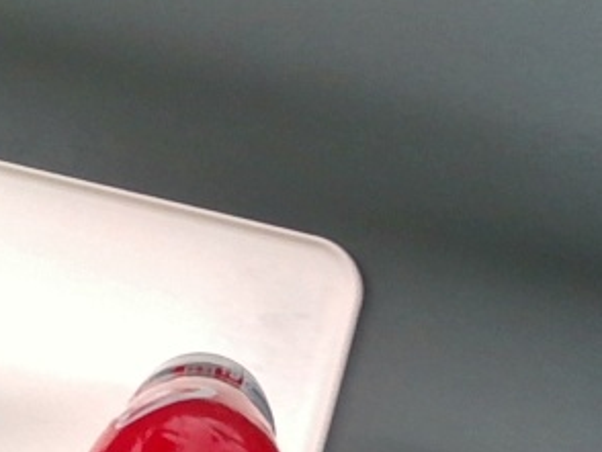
**Question:** From this vantage point, how far off is the surface at column 175, row 336?
A) 39 inches
B) 20 inches
**Answer:** B

**Question:** quick q: the surface at column 228, row 150 under 9.9 inches from the cam?
A) Yes
B) No
**Answer:** B

**Question:** What's the spatial distance between the surface at column 17, row 131 and the surface at column 361, row 127?
A) 9 inches
B) 5 inches
**Answer:** A

**Question:** Report the depth value at the surface at column 310, row 146.
A) 60 inches
B) 12 inches
C) 35 inches
D) 20 inches
**Answer:** D

**Question:** If you stretched a string from the surface at column 228, row 150 straight to the surface at column 175, row 336, how long would it be?
A) 5 inches
B) 2 inches
C) 10 inches
D) 22 inches
**Answer:** A

**Question:** Along the viewing direction, how far away is the surface at column 17, row 131?
A) 10 inches
B) 29 inches
C) 20 inches
D) 14 inches
**Answer:** C

**Question:** how far the surface at column 310, row 146 from the surface at column 441, row 428
A) 13 inches
B) 8 inches
**Answer:** B

**Question:** Can you tell how far the surface at column 422, row 68 is from the camera?
A) 34 inches
B) 8 inches
C) 21 inches
D) 12 inches
**Answer:** C

